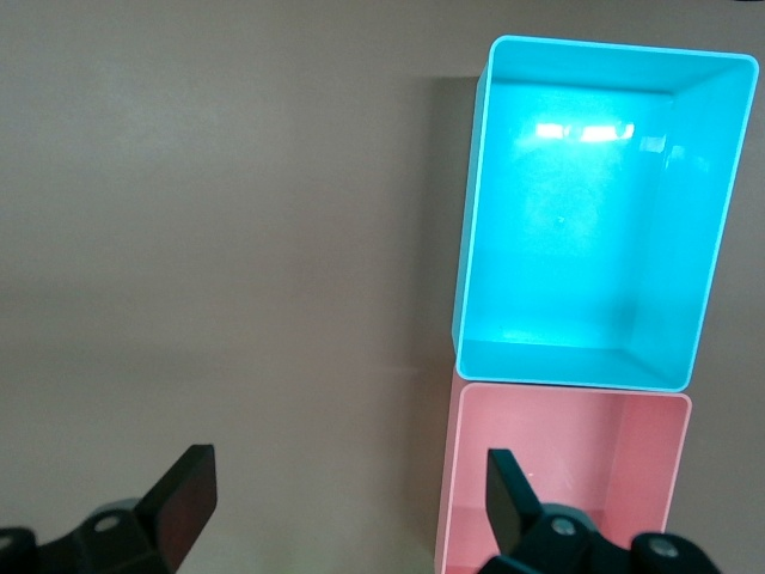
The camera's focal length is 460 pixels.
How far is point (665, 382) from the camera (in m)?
0.484
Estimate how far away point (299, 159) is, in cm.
51.5
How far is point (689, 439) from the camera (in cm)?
58.7
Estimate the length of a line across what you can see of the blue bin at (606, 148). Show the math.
Actual size ~ 32.3 cm
Edge pixels: (585, 385), (621, 45)
Size in pixels = sqrt((621 - 585)**2 + (385 - 45)**2) = 342 px
